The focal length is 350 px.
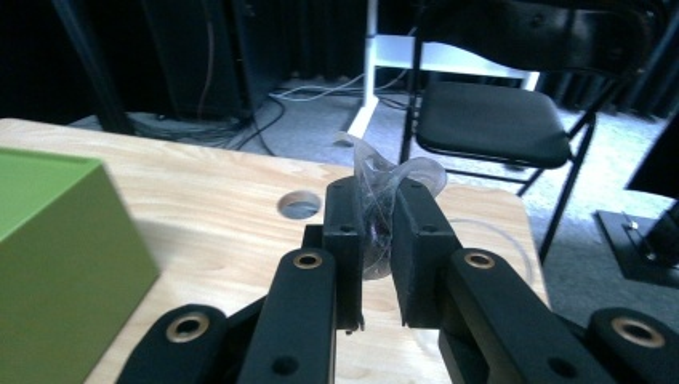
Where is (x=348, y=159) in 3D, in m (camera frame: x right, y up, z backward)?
(0.041, 0.143, -1.537)

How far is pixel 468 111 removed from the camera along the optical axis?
3.075 feet

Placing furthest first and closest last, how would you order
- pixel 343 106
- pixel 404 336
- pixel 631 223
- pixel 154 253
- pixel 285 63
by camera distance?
pixel 285 63 → pixel 343 106 → pixel 631 223 → pixel 154 253 → pixel 404 336

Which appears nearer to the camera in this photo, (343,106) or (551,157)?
(551,157)

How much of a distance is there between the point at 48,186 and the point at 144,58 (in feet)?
4.39

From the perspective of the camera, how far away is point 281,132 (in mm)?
1725

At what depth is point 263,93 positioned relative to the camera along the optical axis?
5.902 ft

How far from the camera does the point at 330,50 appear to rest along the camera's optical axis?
2.04m

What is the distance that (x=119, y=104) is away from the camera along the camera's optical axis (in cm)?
142.8

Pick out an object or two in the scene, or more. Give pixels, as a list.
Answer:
- crumpled clear plastic wrapper [383, 183]

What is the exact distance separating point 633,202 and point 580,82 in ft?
2.90

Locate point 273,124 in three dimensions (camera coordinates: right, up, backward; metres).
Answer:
(-0.339, 0.348, -1.793)

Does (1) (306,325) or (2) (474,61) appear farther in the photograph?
(2) (474,61)

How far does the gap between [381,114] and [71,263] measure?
1.72 metres

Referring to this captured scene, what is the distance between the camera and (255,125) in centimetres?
176.8

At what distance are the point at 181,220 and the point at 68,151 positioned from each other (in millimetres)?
257

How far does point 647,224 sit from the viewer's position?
3.799 feet

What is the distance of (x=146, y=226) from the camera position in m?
0.37
